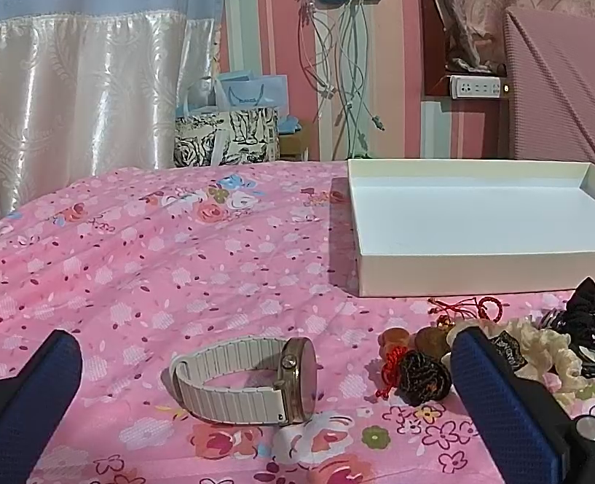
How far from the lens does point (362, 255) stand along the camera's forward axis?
0.994 ft

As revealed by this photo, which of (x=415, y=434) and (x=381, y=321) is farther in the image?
(x=381, y=321)

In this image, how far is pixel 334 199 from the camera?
488 millimetres

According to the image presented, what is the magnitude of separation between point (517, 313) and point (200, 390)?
21.7cm

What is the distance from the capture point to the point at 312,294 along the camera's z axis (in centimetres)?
32.1

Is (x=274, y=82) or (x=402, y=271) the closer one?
(x=402, y=271)

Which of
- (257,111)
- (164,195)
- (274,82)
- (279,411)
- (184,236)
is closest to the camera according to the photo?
(279,411)

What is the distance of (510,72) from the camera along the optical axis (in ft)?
3.345

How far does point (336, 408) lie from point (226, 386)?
0.203ft

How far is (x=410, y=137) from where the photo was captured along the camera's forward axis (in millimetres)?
1215

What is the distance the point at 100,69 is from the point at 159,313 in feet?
1.582

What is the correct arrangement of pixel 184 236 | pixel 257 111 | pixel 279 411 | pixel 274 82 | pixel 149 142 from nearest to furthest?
pixel 279 411 → pixel 184 236 → pixel 149 142 → pixel 257 111 → pixel 274 82

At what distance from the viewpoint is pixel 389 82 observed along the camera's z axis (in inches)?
45.44

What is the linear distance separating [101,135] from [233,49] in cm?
64.5

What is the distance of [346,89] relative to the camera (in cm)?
117.4

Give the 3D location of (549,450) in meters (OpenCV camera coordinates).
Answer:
(0.045, 0.037, 0.064)

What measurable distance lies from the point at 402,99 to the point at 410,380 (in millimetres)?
1081

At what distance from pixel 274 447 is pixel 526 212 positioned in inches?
14.83

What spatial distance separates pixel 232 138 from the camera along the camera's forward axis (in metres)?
0.829

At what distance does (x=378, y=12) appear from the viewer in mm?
1077

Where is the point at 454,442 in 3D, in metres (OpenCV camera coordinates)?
(0.076, 0.097, 0.193)

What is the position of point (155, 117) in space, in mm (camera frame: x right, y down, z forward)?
(-227, -198, 676)

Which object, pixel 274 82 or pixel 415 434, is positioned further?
pixel 274 82
